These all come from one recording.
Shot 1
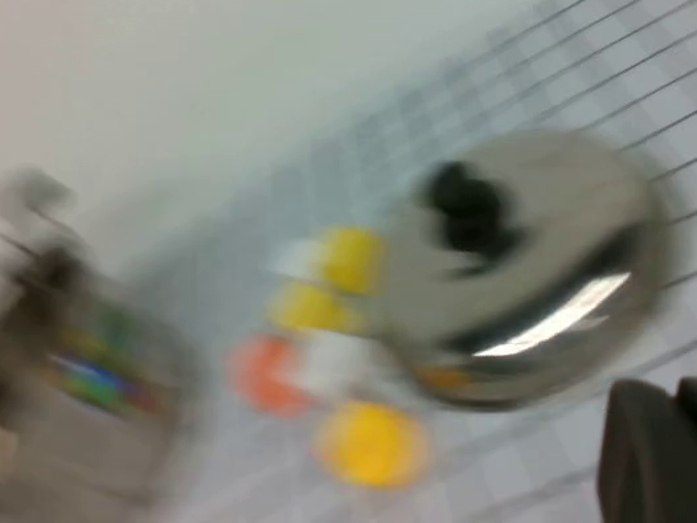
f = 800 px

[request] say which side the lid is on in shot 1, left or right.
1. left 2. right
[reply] 2. right
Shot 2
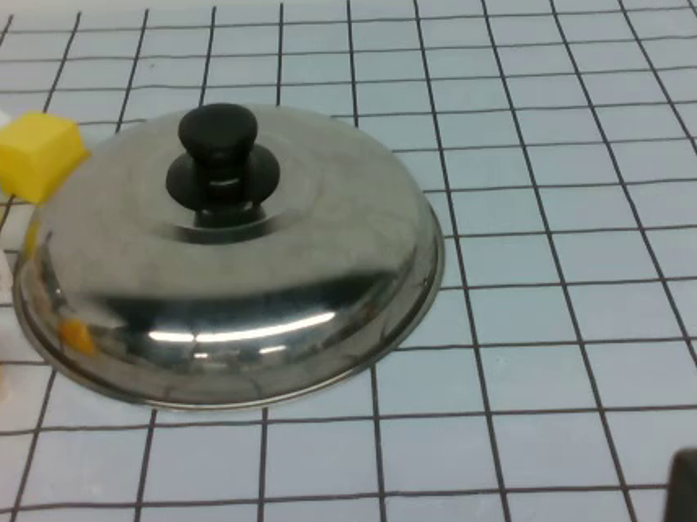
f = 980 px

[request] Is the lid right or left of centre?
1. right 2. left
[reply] 2. left
